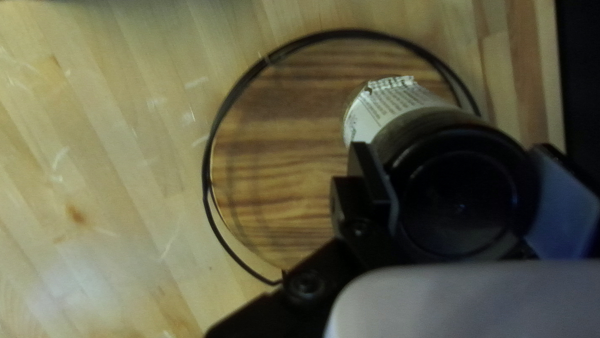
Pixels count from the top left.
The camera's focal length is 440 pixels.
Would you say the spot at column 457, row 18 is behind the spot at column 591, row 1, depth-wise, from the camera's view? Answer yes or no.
no

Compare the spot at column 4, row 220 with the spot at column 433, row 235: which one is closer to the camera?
the spot at column 433, row 235

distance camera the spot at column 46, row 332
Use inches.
16.9 inches

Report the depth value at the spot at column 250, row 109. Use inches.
13.7 inches

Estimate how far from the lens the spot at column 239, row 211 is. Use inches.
15.0 inches

